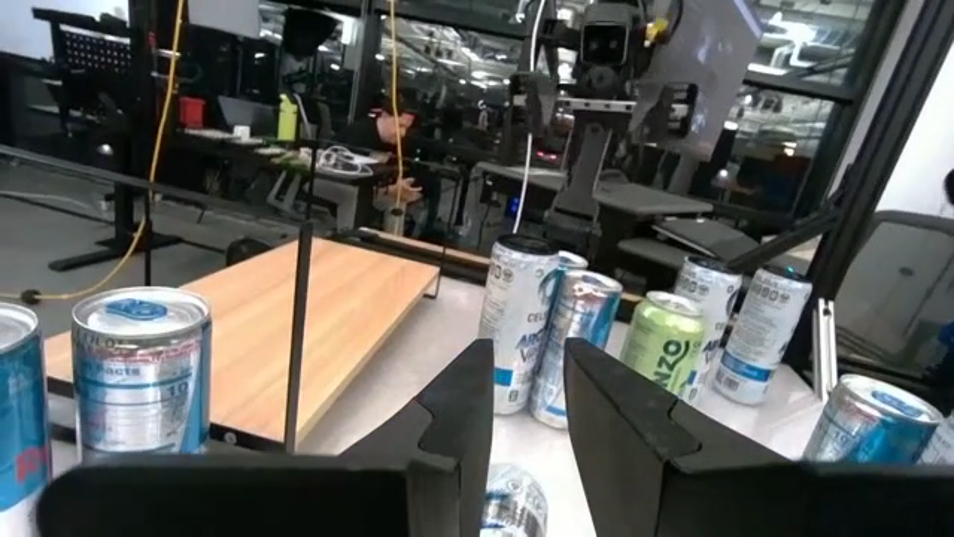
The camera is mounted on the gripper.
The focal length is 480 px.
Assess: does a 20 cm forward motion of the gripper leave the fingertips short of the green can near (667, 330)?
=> Yes.
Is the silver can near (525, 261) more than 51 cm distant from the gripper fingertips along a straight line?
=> No.
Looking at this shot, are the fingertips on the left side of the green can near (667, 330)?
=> Yes.
